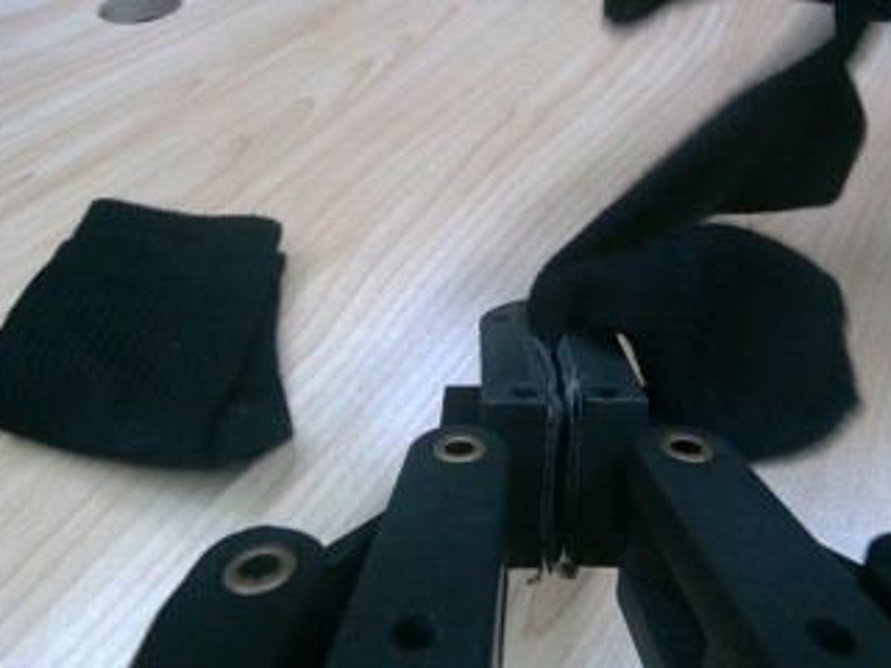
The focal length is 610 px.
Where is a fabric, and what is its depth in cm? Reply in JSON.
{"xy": [132, 377], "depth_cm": 18.2}
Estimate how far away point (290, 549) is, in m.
0.061
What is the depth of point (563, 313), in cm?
10.7
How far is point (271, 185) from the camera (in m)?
0.269
